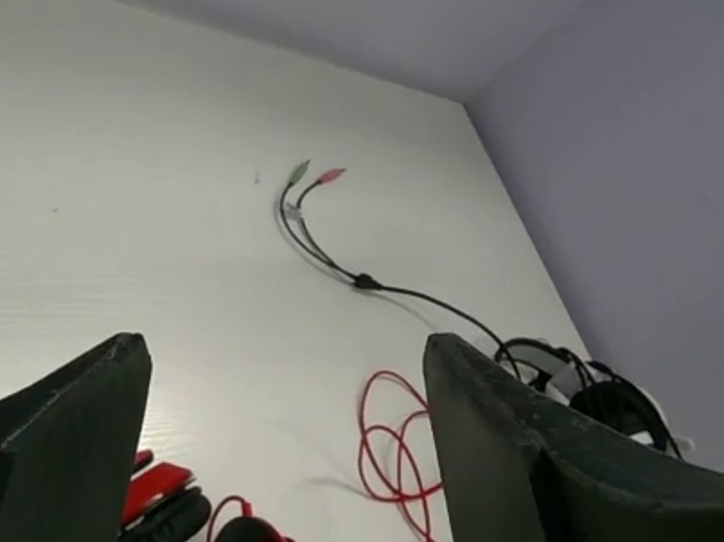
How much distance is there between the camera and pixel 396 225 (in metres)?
0.753

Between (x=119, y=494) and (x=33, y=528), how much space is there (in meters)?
0.039

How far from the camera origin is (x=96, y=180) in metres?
0.512

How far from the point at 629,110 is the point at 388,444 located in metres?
0.561

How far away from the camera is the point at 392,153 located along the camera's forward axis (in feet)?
2.716

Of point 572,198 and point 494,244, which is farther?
point 572,198

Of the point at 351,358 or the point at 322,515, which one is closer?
the point at 322,515

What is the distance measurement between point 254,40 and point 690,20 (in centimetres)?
51.4

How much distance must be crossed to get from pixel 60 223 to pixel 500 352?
1.437 ft

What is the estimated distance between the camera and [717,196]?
0.826 meters

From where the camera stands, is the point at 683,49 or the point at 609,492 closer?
the point at 609,492

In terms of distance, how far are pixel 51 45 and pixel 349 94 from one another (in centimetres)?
37.0

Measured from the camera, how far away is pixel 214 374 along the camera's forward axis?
497mm

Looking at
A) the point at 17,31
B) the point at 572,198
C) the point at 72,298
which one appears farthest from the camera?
the point at 572,198

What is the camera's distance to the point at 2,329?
40.7 cm

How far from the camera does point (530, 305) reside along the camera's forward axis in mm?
862

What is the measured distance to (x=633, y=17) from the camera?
2.942 ft

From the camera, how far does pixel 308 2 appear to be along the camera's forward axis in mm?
754

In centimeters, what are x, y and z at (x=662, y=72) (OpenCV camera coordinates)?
(36.1, -24.0, 87.1)

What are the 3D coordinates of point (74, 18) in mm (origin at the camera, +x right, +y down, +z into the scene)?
(-247, -217, 585)

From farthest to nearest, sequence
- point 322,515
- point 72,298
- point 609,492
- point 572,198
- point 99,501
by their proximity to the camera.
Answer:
point 572,198
point 322,515
point 72,298
point 99,501
point 609,492

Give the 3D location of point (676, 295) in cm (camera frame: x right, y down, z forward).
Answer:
(37.0, 2.9, 85.5)

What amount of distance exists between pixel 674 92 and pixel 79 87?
2.224 feet
